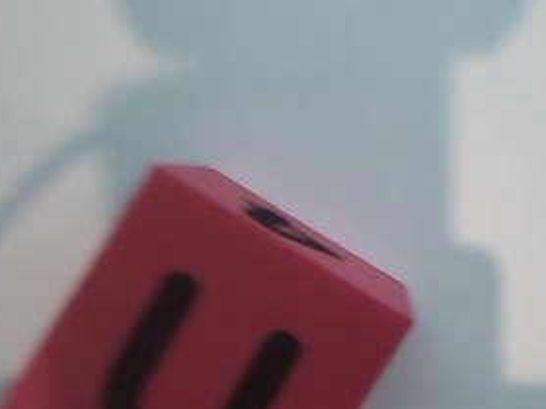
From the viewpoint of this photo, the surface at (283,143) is 195 mm away.
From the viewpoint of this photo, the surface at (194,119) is 197 mm away.
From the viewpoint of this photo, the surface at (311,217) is 194 mm away.
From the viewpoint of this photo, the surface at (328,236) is 193 mm away.
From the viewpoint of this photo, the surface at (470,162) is 190 mm away.
